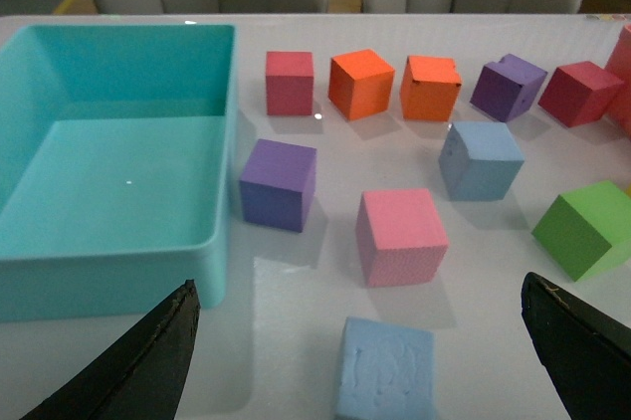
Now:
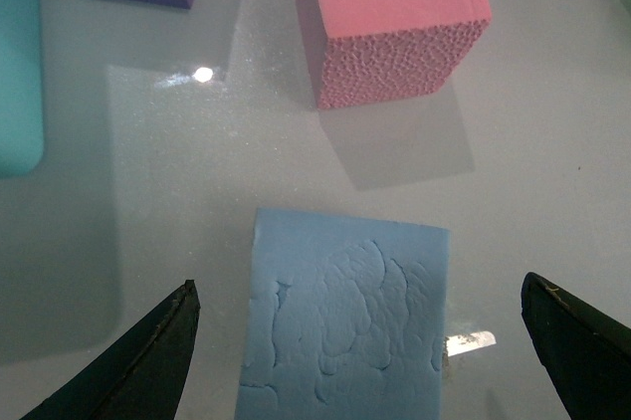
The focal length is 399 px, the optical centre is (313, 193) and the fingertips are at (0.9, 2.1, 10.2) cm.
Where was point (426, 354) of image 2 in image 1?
[425, 389]
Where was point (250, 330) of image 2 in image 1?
[344, 368]
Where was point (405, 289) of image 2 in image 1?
[414, 358]
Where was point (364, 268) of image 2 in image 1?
[395, 347]
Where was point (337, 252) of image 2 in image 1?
[383, 338]
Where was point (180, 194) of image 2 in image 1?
[292, 326]
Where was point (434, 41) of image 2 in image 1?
[424, 253]
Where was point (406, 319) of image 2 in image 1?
[415, 372]
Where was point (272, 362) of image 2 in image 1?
[354, 384]
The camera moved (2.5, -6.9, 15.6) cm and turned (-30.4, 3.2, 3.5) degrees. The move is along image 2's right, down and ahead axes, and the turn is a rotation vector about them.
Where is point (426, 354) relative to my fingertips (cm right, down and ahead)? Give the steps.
Same point in image 1: (425, 389)
Lens distortion: small
Without the rotation = (425, 389) rotated by (30.4, -3.2, -3.5) degrees = (396, 157)
Parallax in y = 157 - 354 = -197 px
Pixels from centre = 157 - 193 = -36 px
Depth = (focal length * move down - pixels from centre * move ahead) / parallax = (399 * (-6.9) - (-36) * 15.6) / (-197) = (-2753.1 - (-561.6)) / (-197) = -2191.5 / (-197) = 11.1 cm
Right of the camera = (x - centre x) * depth / focal length = (426 - 313) * 11.1 / 399 = 3.1 cm
Down from the camera = (y - centre y) * depth / focal length = (354 - 193) * 11.1 / 399 = 4.5 cm
Offset = (right, down, depth) - fingertips = (3.1, 4.5, 11.1) - (0.9, 2.1, 10.2) = (2.2, 2.4, 0.9) cm
Is that point where the fingertips would close? no
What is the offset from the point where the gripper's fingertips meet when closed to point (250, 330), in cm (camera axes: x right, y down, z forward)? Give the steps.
Same point in image 1: (344, 368)
Lens distortion: small
Without the rotation = (344, 368) rotated by (30.4, -3.2, -3.5) degrees = (323, 145)
Parallax in y = 145 - 330 = -185 px
Pixels from centre = 145 - 193 = -48 px
Depth = (focal length * move down - pixels from centre * move ahead) / parallax = (399 * (-6.9) - (-48) * 15.6) / (-185) = (-2753.1 - (-748.8)) / (-185) = -2004.3 / (-185) = 10.8 cm
Right of the camera = (x - centre x) * depth / focal length = (250 - 313) * 10.8 / 399 = -1.7 cm
Down from the camera = (y - centre y) * depth / focal length = (330 - 193) * 10.8 / 399 = 3.7 cm
Offset = (right, down, depth) - fingertips = (-1.7, 3.7, 10.8) - (0.9, 2.1, 10.2) = (-2.6, 1.6, 0.6) cm
Is that point where the fingertips would close? maybe
